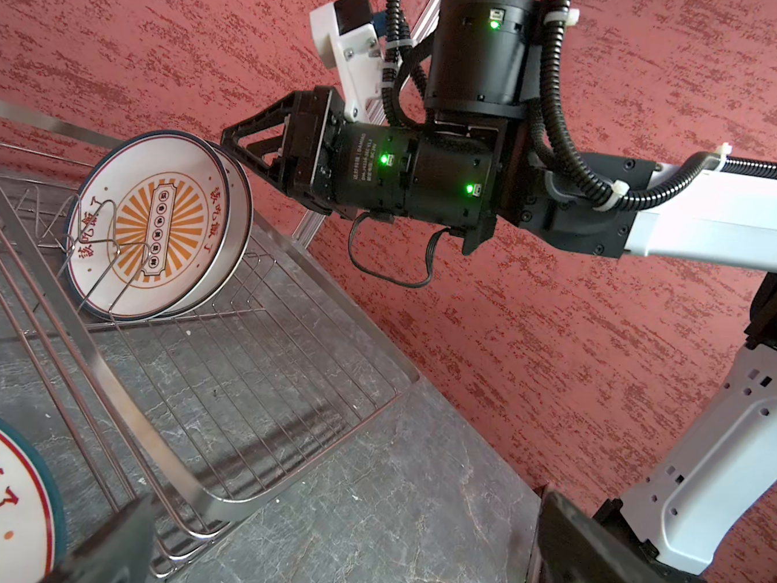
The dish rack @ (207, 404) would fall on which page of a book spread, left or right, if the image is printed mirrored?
right
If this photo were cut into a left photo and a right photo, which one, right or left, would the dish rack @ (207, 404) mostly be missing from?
right
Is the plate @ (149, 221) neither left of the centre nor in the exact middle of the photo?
no
